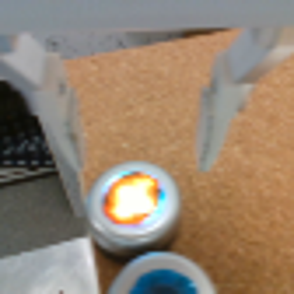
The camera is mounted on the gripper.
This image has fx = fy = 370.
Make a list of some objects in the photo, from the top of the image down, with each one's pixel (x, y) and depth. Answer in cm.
silver metal tin: [113, 239], 24.4 cm
white and blue container: [155, 271], 22.4 cm

